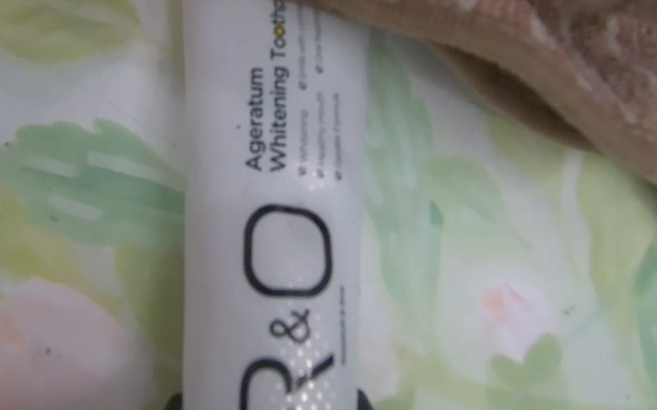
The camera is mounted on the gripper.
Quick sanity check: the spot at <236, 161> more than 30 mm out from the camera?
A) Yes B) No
A
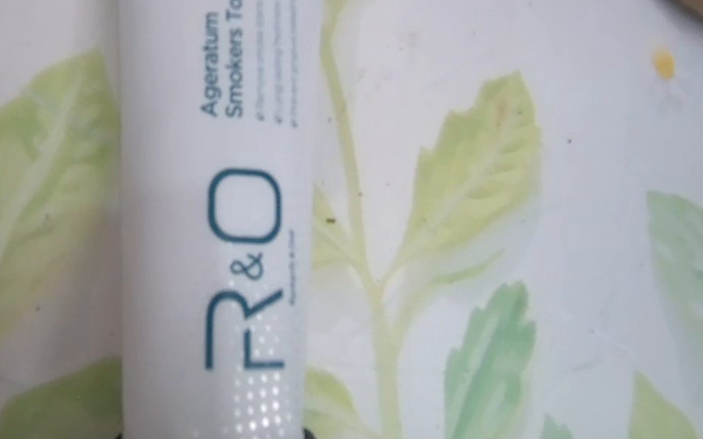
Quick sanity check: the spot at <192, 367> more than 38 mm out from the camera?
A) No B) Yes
B
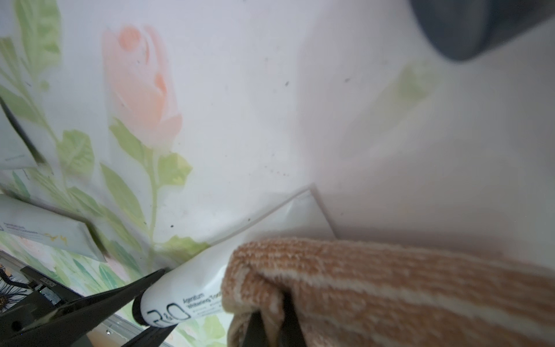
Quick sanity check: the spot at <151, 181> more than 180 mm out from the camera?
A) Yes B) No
B
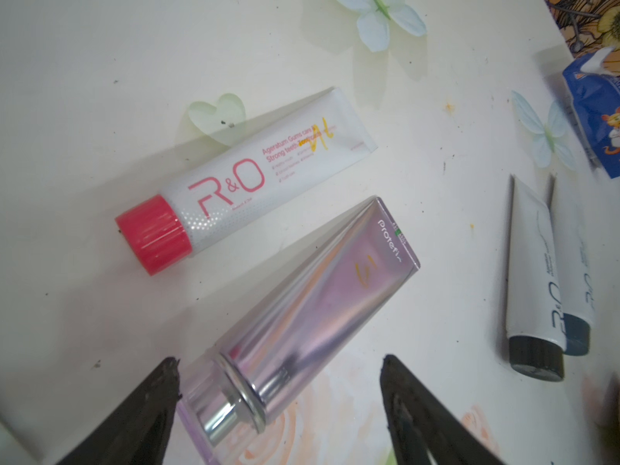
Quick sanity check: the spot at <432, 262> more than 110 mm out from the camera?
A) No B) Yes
B
